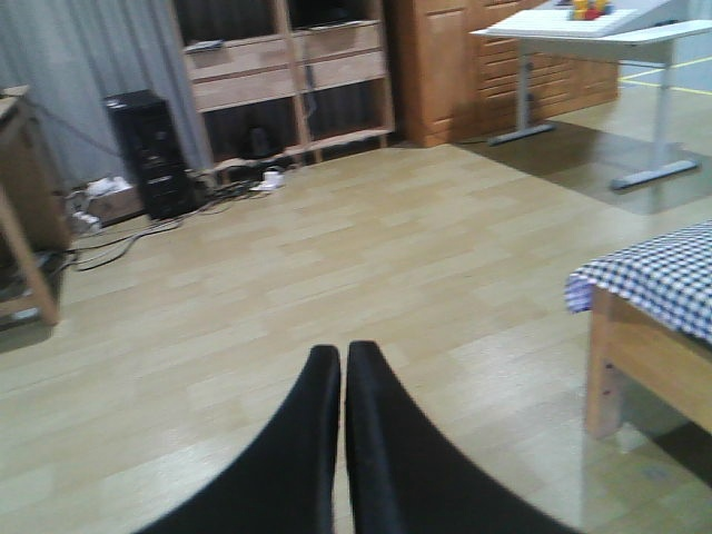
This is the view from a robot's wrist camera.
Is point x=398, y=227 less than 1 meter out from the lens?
No
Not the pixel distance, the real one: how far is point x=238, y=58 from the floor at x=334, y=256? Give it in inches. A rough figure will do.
56
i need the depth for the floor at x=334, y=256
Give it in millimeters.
2273
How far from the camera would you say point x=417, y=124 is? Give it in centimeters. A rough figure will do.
347
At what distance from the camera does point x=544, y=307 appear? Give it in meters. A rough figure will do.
1.75
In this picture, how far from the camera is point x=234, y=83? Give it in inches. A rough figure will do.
121
